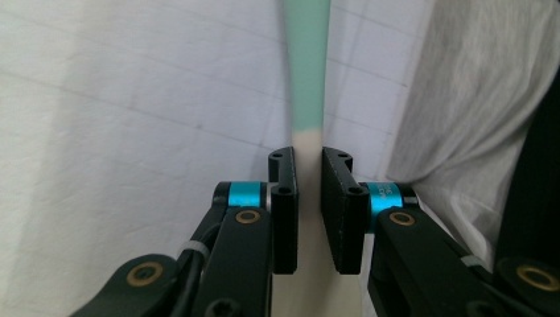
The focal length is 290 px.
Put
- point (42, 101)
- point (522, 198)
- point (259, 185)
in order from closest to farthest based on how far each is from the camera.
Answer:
point (259, 185)
point (42, 101)
point (522, 198)

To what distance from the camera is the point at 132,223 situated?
0.106m

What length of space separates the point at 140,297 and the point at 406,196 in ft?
0.216

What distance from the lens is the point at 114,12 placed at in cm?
10.1

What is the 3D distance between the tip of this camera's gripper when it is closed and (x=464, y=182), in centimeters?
14.8

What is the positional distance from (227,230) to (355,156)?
0.067 metres

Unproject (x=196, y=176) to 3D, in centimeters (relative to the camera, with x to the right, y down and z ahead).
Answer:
(-3.1, 0.7, 10.7)

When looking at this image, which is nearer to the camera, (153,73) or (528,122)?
(153,73)

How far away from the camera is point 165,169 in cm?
10.6

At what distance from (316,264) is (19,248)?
0.106 metres

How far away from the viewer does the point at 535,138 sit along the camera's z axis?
18.8cm

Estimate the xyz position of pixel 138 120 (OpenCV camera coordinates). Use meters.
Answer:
(-0.052, -0.014, 0.104)

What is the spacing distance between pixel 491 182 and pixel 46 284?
24.8 cm

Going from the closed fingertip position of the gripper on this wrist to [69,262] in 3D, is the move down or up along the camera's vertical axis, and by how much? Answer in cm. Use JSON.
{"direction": "down", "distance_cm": 3.1}

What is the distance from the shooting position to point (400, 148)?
0.204 m

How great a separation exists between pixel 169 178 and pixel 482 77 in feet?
0.669

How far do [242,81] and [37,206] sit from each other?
86 mm

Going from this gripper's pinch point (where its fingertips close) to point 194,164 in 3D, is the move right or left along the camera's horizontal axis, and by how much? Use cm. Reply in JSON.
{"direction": "left", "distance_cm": 4.1}

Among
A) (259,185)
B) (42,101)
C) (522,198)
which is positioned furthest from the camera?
(522,198)

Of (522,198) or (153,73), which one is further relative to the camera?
(522,198)

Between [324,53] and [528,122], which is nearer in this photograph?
[324,53]

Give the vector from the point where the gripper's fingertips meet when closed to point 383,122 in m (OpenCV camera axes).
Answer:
(0.032, -0.022, 0.000)

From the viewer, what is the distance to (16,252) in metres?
0.102

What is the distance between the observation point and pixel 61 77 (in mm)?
100

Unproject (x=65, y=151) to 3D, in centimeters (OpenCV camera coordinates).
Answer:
(-7.7, -0.3, 10.2)

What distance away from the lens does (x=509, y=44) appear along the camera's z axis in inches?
7.35

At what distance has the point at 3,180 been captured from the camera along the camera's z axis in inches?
3.94
